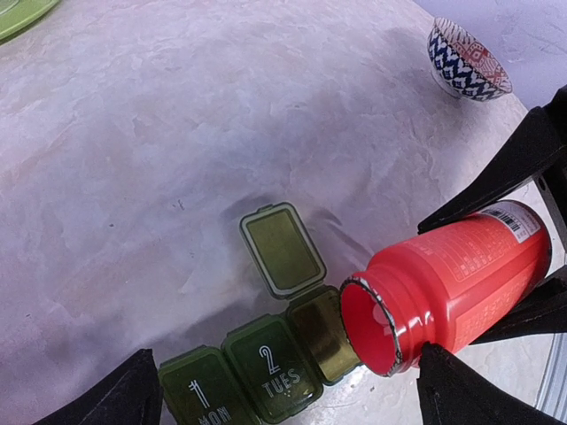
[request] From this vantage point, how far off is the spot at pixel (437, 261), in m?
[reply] 0.10 meters
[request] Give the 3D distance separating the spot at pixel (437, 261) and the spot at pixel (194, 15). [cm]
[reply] 26 centimeters
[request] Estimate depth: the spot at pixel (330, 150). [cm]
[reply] 20 centimeters
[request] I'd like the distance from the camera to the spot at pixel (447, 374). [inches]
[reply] 3 inches
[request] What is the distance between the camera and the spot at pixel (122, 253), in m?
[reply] 0.13 meters
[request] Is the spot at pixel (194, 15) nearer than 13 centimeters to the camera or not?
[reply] no
